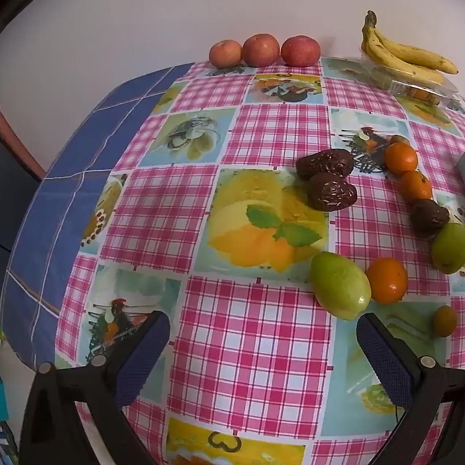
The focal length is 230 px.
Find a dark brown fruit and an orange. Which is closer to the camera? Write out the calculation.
Dark brown fruit: at (329, 193), depth ≈ 17.8 cm
Orange: at (386, 274), depth ≈ 14.6 cm
Depths: 14.6 < 17.8
Answer: orange
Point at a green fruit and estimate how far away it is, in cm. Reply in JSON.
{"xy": [341, 285], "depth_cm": 14.1}
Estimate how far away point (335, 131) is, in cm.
24.5
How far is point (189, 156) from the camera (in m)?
0.25
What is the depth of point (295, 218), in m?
0.20
